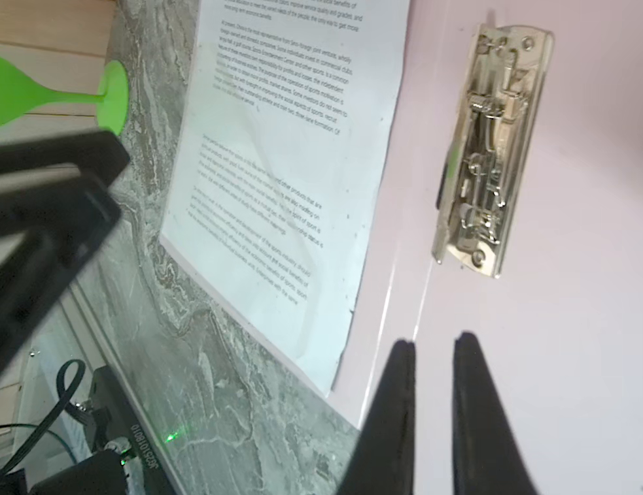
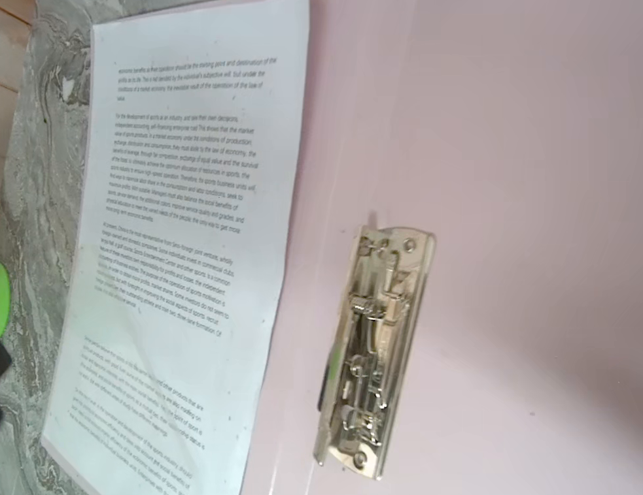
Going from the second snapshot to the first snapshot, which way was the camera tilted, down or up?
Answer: Down.
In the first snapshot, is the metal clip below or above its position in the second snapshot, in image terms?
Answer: Above.
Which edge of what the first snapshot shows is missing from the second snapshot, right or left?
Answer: Left.
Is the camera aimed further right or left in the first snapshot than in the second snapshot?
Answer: Left.
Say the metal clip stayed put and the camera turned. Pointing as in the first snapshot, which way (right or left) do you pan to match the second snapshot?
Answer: Right.
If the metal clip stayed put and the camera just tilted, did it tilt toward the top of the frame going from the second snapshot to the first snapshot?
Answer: No.
